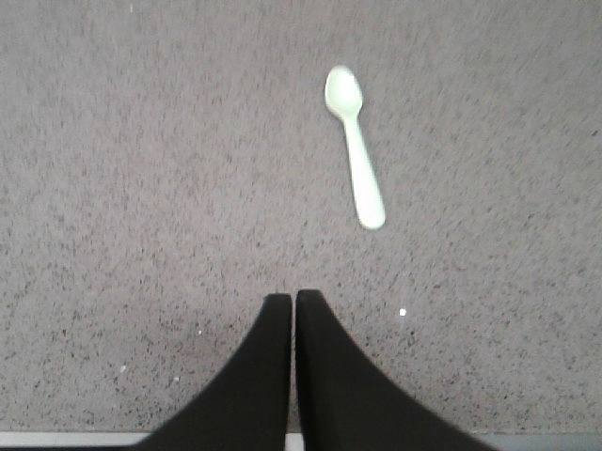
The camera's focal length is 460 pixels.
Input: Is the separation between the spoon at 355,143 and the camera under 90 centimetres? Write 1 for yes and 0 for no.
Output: 1
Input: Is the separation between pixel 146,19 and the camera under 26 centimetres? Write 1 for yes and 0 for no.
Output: 0
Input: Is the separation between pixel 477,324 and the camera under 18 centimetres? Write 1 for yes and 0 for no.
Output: 0
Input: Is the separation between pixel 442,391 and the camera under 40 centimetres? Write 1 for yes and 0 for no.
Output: 1
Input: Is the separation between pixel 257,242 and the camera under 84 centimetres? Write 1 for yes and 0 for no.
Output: 1
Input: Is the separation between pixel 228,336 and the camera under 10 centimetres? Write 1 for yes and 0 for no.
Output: 0
